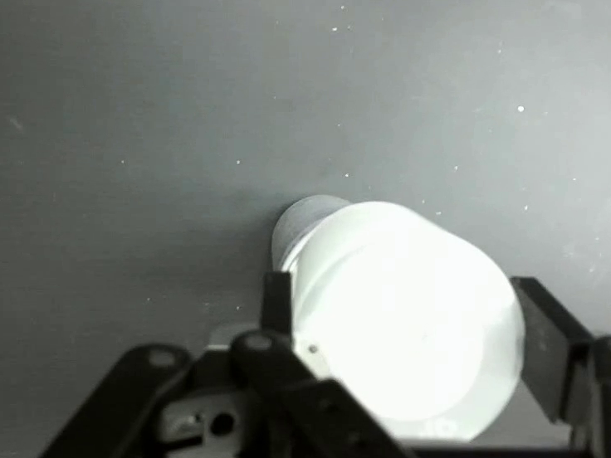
Checking the surface at (x=63, y=25) against the surface at (x=266, y=332), the one with less depth is the surface at (x=266, y=332).
Relative to the camera, the surface at (x=469, y=96) sits at a depth of 37.1 centimeters.
Between the surface at (x=290, y=113) and the surface at (x=470, y=306), the one more in the foreground is the surface at (x=470, y=306).
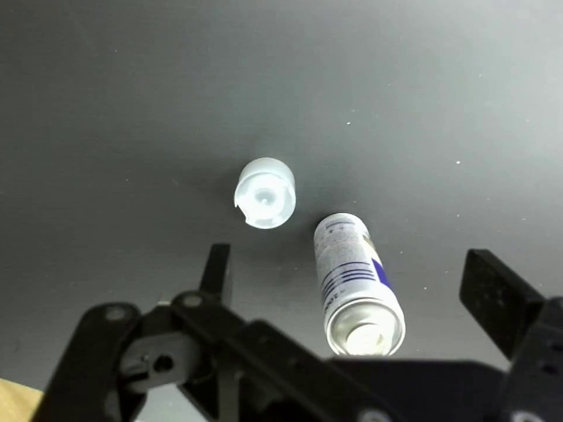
Relative to the camera, the surface at (x=133, y=58) sits at a depth of 42.0 centimeters.
Between the surface at (x=434, y=311) and the surface at (x=475, y=53), the one more in the foreground is the surface at (x=475, y=53).
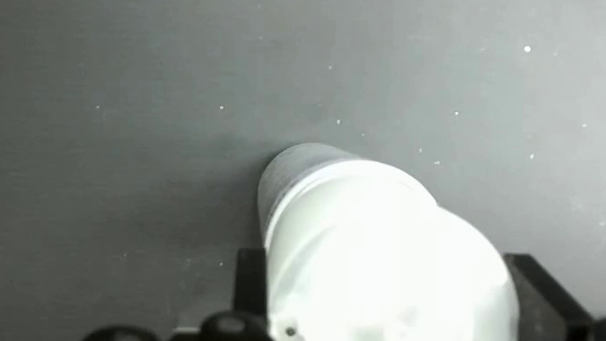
Relative to the camera, the surface at (x=530, y=107) sits at a depth of 38.4 centimeters.
